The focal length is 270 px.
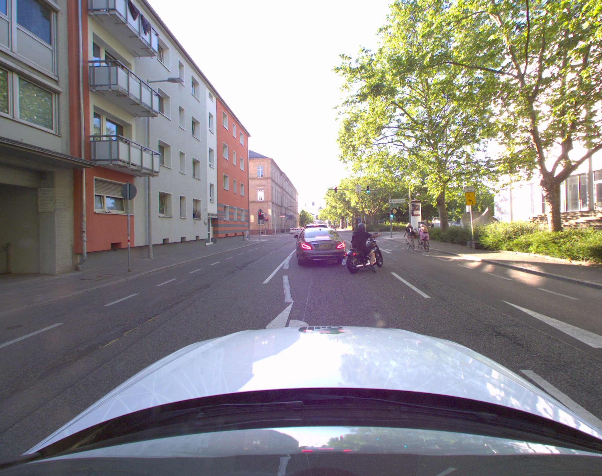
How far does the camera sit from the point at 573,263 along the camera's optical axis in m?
8.62

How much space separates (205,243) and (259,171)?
1233 inches

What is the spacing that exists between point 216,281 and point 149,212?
24.8 ft

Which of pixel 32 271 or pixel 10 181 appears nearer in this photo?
pixel 10 181

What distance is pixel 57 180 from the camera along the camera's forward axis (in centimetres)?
939

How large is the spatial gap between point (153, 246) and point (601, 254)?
59.5 feet

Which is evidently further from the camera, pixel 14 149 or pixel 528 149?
pixel 528 149

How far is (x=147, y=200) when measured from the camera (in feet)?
44.8

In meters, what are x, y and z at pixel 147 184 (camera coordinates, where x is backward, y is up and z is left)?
(-13.67, 2.64, 7.53)

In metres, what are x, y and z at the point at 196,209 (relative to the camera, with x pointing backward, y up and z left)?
(-19.34, 1.98, 7.29)

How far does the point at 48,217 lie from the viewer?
9401 millimetres

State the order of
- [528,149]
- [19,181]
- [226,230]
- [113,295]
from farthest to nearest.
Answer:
1. [226,230]
2. [528,149]
3. [19,181]
4. [113,295]

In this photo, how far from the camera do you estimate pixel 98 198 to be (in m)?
11.5

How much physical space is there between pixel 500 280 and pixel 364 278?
12.0ft

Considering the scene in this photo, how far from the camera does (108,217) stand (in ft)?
37.1

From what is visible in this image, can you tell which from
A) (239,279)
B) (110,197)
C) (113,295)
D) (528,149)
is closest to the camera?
(113,295)

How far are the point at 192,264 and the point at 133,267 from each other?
221 cm

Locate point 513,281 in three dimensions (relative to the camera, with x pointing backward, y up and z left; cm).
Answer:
(-694, -114, -568)

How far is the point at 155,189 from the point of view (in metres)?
14.3

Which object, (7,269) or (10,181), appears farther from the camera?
(7,269)

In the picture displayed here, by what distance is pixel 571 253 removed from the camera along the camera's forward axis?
9.02m

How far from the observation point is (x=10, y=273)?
9.71m

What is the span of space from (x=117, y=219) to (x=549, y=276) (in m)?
15.7
